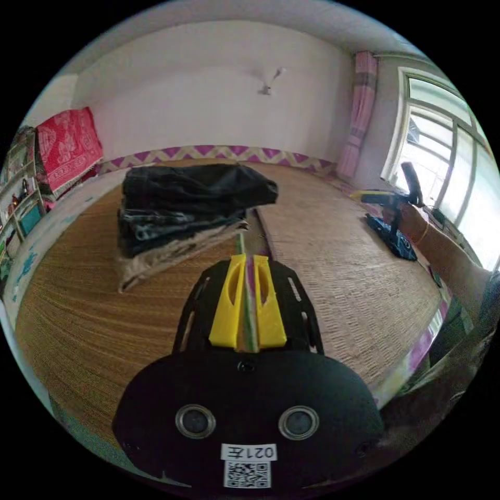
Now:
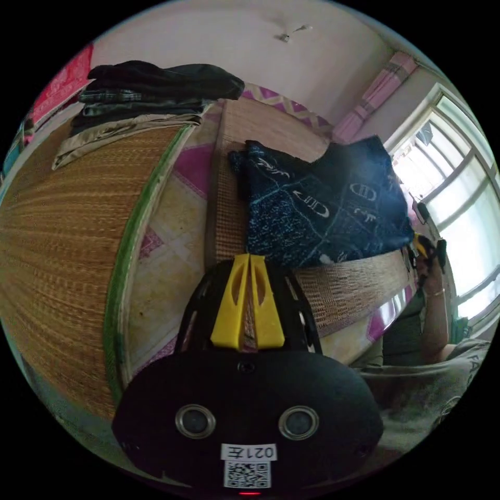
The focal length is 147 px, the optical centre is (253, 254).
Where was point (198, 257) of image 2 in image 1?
hidden
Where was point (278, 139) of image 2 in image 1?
[306, 216]
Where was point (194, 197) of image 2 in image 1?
hidden
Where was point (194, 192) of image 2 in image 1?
hidden
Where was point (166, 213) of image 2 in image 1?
hidden
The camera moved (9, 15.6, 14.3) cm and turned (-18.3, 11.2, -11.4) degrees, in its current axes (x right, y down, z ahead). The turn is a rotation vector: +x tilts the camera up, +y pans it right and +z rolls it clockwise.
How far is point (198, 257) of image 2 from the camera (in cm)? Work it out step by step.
Same point in image 1: hidden, so can't triangulate
Depth ≈ 22.5 cm
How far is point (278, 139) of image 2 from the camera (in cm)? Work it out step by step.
Same point in image 1: (306, 216)
Lens distortion: too large to triangulate
Depth ≈ 59.0 cm
